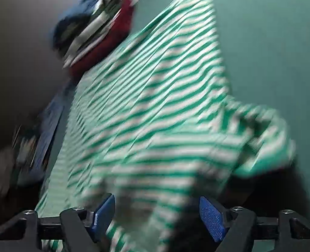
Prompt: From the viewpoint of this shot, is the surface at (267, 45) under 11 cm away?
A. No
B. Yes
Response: A.

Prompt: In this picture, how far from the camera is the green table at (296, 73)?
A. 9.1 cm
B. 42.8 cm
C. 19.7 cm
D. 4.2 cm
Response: C.

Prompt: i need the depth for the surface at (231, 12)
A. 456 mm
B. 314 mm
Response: B.

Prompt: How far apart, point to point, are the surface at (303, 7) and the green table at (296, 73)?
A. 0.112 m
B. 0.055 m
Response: A.

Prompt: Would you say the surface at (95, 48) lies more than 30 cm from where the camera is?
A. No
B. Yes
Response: B.

